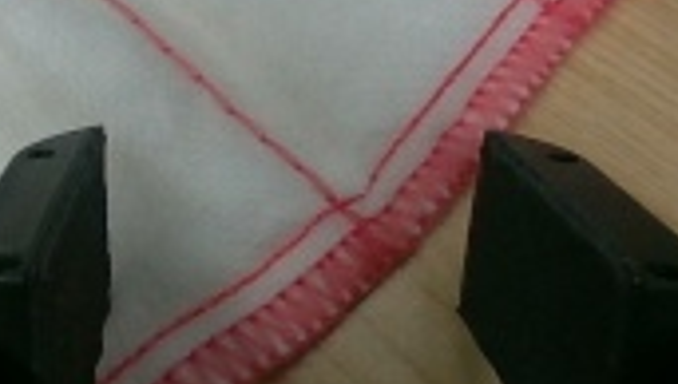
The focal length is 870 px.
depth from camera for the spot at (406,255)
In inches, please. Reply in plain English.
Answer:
Roughly 4.7 in.
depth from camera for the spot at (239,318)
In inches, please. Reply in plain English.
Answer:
Roughly 4.4 in.
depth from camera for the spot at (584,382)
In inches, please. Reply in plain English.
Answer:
Roughly 3.0 in.
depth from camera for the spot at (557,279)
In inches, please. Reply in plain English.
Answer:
Roughly 3.2 in.
